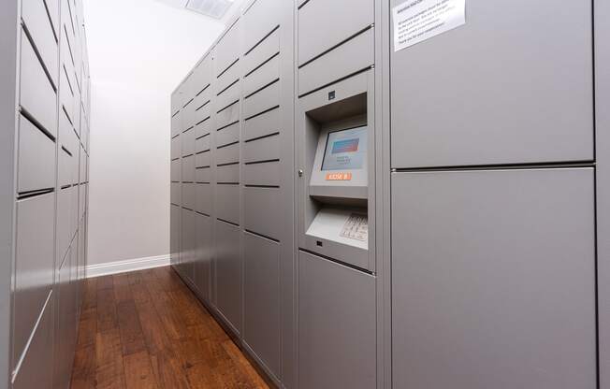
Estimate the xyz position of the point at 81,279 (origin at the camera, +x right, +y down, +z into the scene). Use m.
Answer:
(-1.94, 0.74, 2.50)

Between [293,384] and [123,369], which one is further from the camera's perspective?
[123,369]

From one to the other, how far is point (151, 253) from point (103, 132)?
160 cm

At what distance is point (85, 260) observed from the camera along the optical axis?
3.03m

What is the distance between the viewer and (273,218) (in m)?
1.55

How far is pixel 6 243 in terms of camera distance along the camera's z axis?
0.56m

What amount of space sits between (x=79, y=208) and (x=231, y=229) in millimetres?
1184

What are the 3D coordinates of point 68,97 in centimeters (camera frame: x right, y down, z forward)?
(-113, -46, 138)

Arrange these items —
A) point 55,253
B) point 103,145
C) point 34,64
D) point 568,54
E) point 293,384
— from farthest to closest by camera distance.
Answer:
point 103,145 > point 293,384 > point 55,253 > point 34,64 > point 568,54

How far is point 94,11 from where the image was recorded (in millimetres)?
3350

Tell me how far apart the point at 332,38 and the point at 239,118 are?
96 cm

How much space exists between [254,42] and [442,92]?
51.0 inches

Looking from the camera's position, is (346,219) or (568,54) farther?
(346,219)

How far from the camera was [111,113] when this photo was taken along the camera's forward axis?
11.4 ft

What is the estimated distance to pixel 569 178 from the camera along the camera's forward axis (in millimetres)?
583

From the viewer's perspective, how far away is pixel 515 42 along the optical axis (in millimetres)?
643

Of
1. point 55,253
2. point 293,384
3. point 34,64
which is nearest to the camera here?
point 34,64

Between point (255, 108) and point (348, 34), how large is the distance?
80 centimetres

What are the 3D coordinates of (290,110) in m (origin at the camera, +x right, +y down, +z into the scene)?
(-0.07, -0.41, 1.40)

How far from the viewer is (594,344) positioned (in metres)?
0.55

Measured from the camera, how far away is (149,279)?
3320mm

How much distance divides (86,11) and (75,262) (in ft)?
10.1
